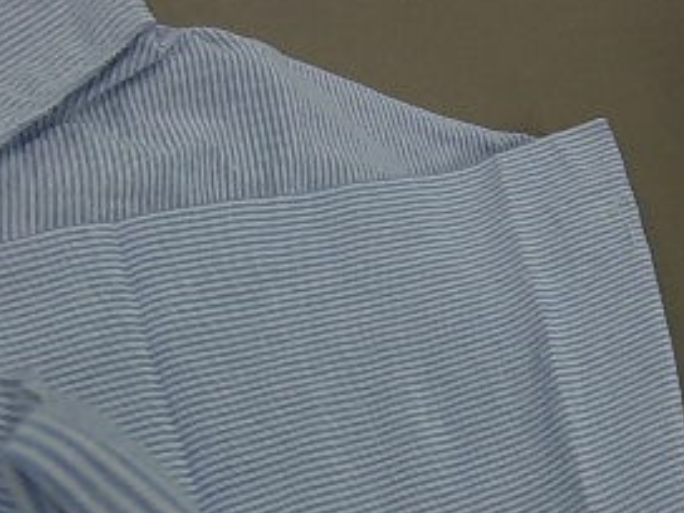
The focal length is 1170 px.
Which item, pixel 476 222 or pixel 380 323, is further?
pixel 476 222

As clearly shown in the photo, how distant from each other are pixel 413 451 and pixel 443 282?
65mm

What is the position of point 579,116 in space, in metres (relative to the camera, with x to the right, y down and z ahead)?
(0.097, -0.057, 0.477)

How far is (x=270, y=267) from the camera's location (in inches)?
14.56

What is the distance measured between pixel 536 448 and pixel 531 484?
0.039 feet

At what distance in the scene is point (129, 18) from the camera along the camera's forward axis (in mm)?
391

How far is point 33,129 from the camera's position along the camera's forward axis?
14.52 inches

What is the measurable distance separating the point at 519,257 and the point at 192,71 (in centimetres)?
12.7

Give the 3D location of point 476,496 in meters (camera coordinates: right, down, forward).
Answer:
(0.041, 0.073, 0.349)

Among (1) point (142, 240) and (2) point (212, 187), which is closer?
(1) point (142, 240)

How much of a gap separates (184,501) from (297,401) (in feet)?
0.402

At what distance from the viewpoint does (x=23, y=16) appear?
379 mm

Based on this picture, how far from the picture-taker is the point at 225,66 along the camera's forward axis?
40.4 cm

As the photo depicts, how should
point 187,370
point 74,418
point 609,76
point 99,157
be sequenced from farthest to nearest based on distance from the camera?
point 609,76
point 99,157
point 187,370
point 74,418

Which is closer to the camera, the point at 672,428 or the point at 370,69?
the point at 672,428

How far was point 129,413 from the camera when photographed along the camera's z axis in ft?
1.059

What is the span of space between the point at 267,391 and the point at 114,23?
0.135 m

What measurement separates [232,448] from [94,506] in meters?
0.113

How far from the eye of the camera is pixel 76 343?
0.328 m

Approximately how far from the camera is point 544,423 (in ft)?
1.201

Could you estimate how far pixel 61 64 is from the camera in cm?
37.5

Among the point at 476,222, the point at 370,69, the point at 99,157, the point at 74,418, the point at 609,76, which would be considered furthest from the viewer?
the point at 609,76

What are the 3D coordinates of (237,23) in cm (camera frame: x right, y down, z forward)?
(-3.8, -8.4, 43.0)
